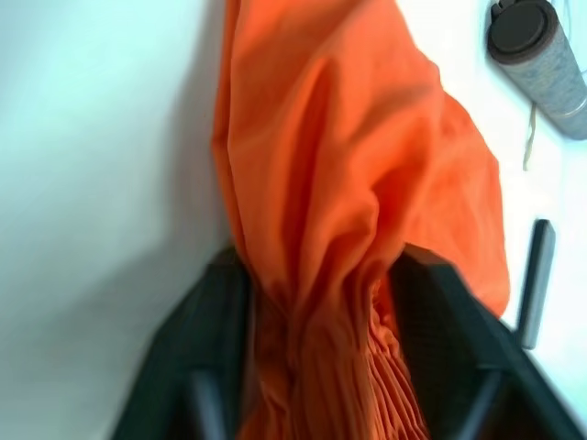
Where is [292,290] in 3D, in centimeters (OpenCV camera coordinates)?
(0.1, 1.5, 7.9)

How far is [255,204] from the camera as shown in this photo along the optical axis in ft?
0.261

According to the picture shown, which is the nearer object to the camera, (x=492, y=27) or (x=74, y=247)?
(x=74, y=247)

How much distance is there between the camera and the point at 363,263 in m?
0.079

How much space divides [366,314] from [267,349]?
0.078 ft

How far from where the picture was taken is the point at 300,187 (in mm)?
79

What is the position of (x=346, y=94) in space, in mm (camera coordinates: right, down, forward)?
(13, -28, 81)

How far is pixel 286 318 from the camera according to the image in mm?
80

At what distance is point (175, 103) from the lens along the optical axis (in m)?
0.087

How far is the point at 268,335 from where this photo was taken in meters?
0.082

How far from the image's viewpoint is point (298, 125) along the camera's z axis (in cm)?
8.0

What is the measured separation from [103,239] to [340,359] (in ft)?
0.188

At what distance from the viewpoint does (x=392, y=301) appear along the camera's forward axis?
0.086m

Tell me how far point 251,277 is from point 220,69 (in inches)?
2.14

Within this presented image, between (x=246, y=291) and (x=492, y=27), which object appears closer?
(x=246, y=291)

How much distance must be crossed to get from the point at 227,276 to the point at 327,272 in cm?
2.1

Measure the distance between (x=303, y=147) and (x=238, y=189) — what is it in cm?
1.7

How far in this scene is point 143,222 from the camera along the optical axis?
3.27 inches

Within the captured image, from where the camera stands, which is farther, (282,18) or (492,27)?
(492,27)

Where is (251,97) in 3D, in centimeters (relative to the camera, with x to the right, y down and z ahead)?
(-0.9, -3.0, 8.9)
